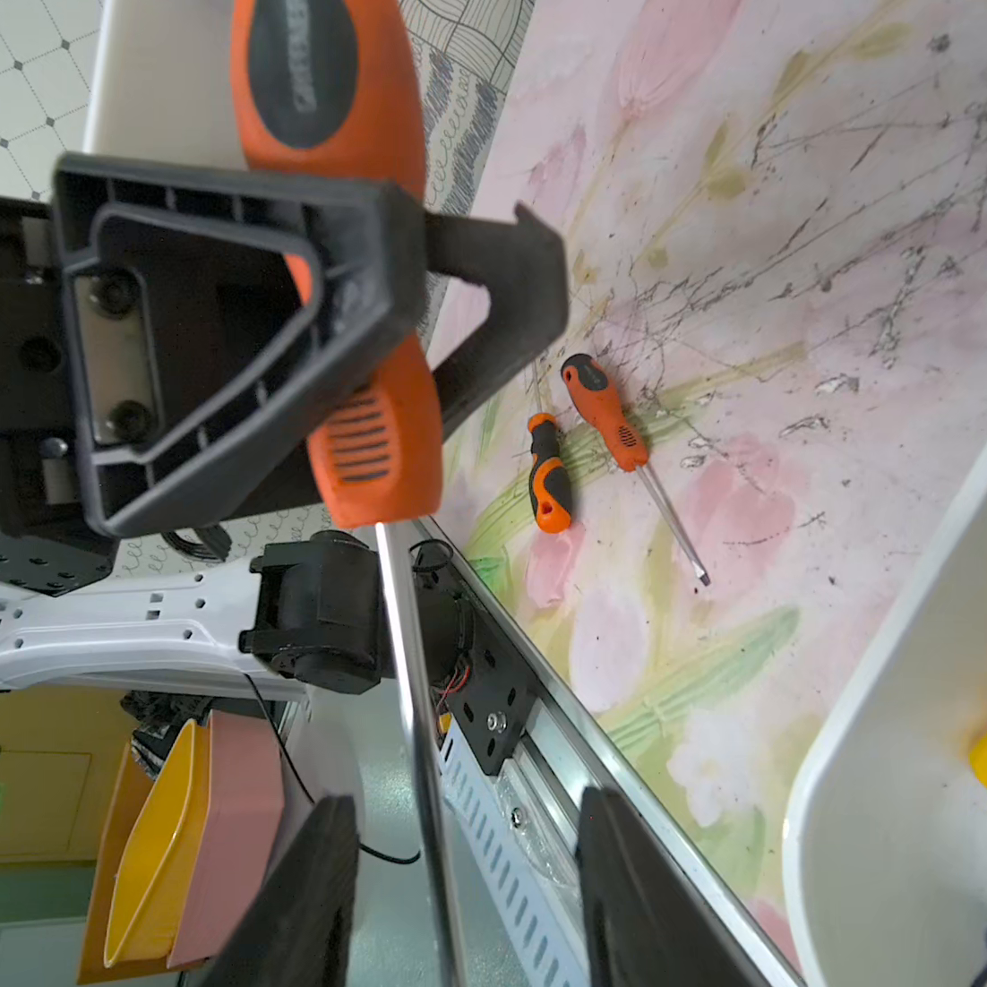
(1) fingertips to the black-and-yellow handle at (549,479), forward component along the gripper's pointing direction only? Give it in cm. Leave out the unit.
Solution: 27.2
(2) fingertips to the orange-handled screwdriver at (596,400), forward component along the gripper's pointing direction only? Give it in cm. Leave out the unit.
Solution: 27.0
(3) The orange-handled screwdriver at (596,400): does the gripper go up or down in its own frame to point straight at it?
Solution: down
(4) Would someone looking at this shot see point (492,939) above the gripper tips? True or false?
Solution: false
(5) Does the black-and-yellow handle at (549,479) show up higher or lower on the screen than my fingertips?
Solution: higher
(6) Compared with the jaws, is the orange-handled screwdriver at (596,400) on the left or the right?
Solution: right
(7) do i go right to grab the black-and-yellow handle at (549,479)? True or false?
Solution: true
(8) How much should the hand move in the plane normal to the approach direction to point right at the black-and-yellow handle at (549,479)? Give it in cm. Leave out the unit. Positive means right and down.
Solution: [5.3, 7.8]
